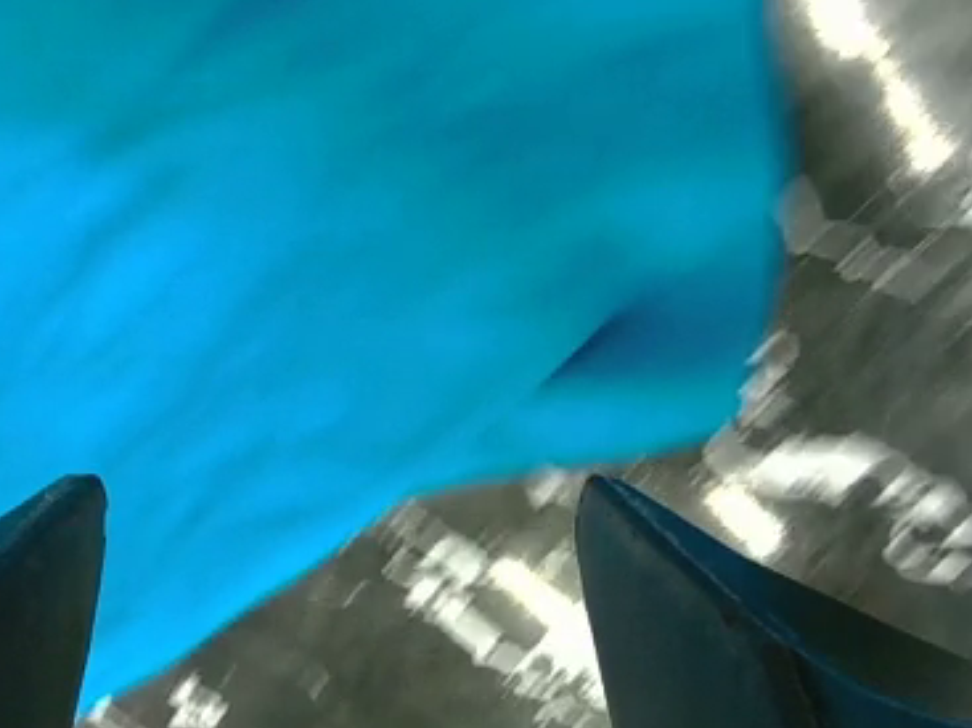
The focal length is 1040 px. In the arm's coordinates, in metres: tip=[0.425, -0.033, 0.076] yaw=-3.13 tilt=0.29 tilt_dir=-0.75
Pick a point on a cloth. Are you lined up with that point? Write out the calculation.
Cloth: pixel (271, 146)
Where the gripper would land: (414, 257)
Gap right in the image ≈ -0.027 m
Gap up in the image ≈ 0.021 m
Image right, in the arm's axes = (cos(yaw), sin(yaw)) = (cos(-3.13), sin(-3.13)) = (-1.000, -0.012)
Image up, in the arm's axes = (-sin(yaw), cos(yaw)) = (0.012, -1.000)
Move = gap right × image right + gap up × image up = -0.027 × (-1.000, -0.012) + 0.021 × (0.012, -1.000) = (0.027, -0.021) m
New position = tip + move = (0.425, -0.033) + (0.027, -0.021) = (0.452, -0.054) m
Distance to move = √(0.027² + (-0.021)²) = 0.034 m
Lined up (within 0.02 m)? 0.034 ≥ 0.02, so no
